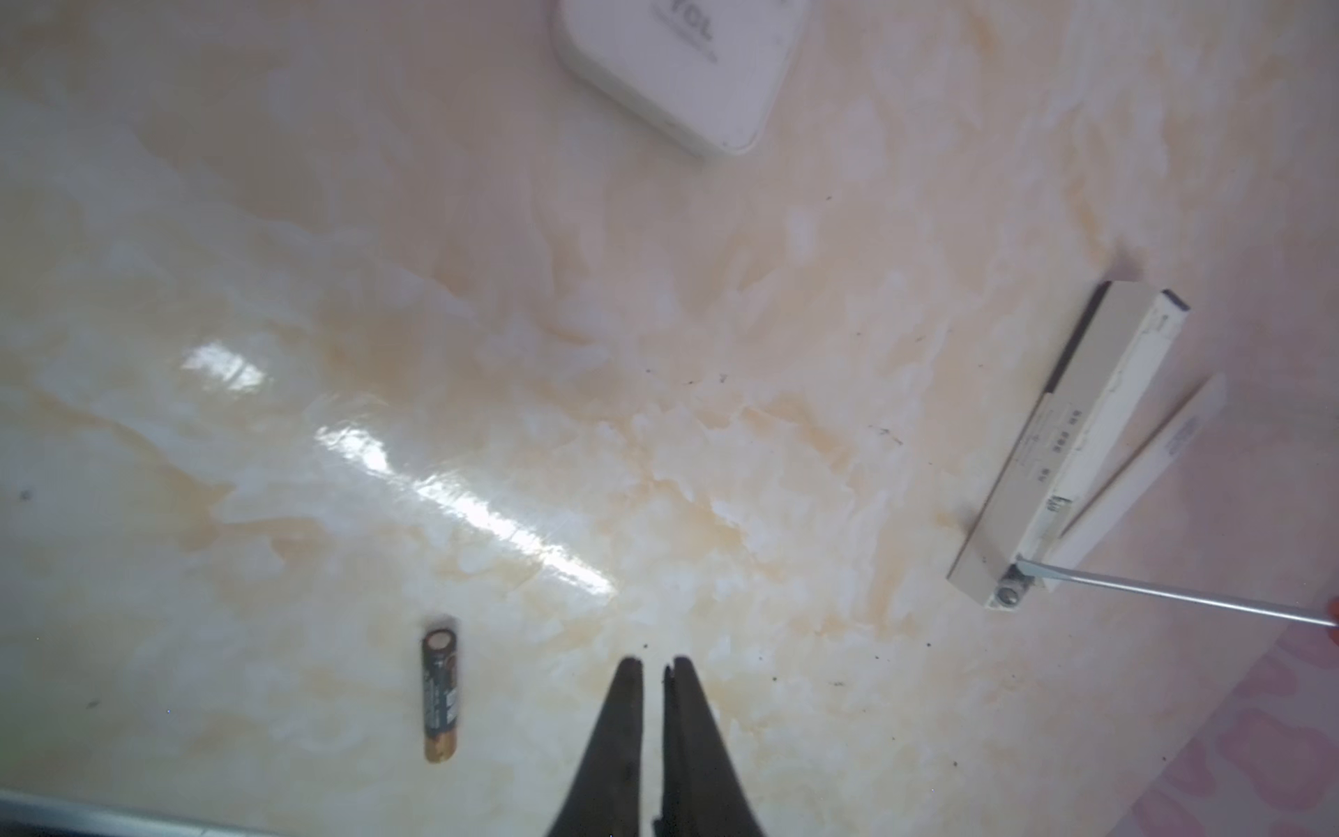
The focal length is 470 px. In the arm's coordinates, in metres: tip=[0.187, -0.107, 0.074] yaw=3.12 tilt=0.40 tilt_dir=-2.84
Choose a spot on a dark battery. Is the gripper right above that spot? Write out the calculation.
Dark battery: at (439, 640)
Spot straight below the gripper: (569, 512)
Offset right in the picture ≈ -0.043 m
Offset up in the picture ≈ -0.035 m
Picture right, in the arm's axes = (cos(yaw), sin(yaw)) = (cos(3.12), sin(3.12)) = (-1.000, 0.022)
Picture up, in the arm's axes = (-sin(yaw), cos(yaw)) = (-0.022, -1.000)
Move = offset right * picture right + offset up * picture up = -0.043 * (-1.000, 0.022) + (-0.035) * (-0.022, -1.000) = (0.044, 0.034) m
Target = tip + move = (0.187, -0.107) + (0.044, 0.034) = (0.231, -0.073) m
Distance to move = sqrt(0.044^2 + 0.034^2) = 0.056 m
Lined up (within 0.02 m)? 0.056 >= 0.02, so no
